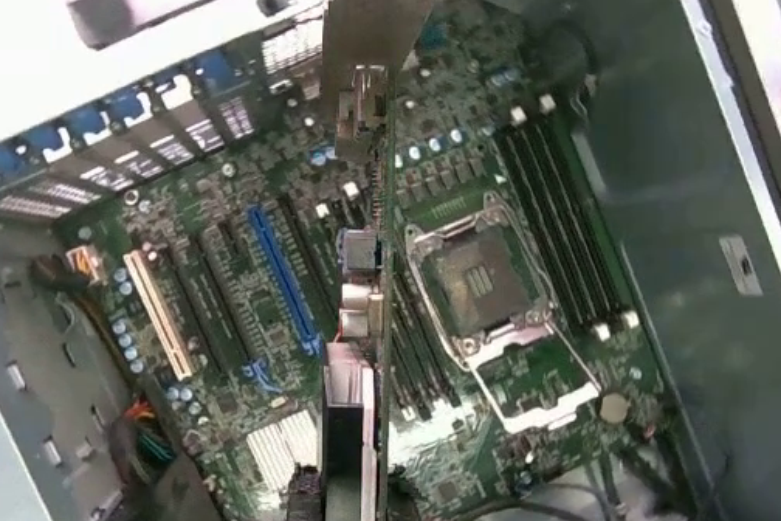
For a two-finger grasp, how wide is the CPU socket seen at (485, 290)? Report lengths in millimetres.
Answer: 79 mm
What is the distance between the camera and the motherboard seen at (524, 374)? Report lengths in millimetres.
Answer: 404 mm
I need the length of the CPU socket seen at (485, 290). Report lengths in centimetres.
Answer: 13.9 cm
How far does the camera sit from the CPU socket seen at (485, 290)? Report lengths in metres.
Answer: 0.398 m
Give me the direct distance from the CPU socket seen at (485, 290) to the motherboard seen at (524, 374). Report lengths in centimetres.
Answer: 6.2 cm
